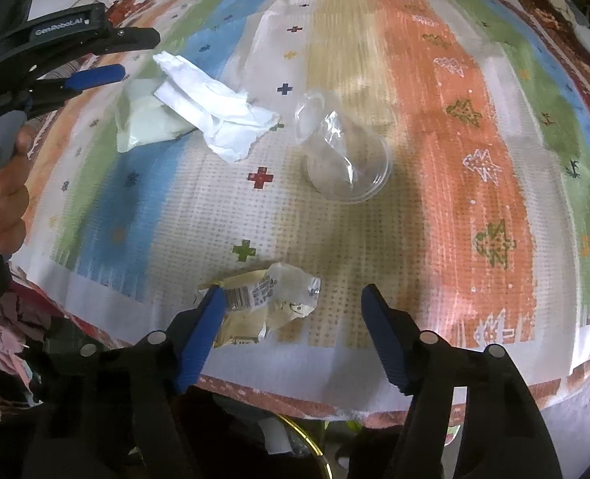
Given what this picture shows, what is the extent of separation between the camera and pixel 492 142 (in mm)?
172

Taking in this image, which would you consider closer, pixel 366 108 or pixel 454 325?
pixel 454 325

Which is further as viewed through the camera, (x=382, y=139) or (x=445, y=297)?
(x=382, y=139)

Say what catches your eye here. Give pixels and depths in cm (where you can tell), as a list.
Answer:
- clear plastic cup [345,155]
- crumpled foil-and-clear snack packet [263,307]
- tissue [213,105]: 19.3 cm
- wrapper [143,122]: 17.5 cm

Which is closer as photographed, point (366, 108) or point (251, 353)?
point (251, 353)

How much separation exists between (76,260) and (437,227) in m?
0.357

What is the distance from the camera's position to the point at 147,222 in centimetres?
20.0

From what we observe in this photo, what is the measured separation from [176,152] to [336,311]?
8.03 inches

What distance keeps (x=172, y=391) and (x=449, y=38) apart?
437 millimetres

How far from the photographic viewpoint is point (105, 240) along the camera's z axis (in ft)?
0.685

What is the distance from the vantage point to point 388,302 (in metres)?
0.146

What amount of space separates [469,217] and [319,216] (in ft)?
0.381

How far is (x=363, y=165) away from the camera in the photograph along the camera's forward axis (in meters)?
0.181

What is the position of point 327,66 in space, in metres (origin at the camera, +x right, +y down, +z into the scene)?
(0.035, -0.182, 0.221)

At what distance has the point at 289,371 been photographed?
0.149 m

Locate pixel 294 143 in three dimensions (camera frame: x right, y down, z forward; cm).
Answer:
(-0.1, -8.0, 20.0)

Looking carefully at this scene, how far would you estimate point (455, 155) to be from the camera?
0.571 feet

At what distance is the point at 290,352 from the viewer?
5.95 inches
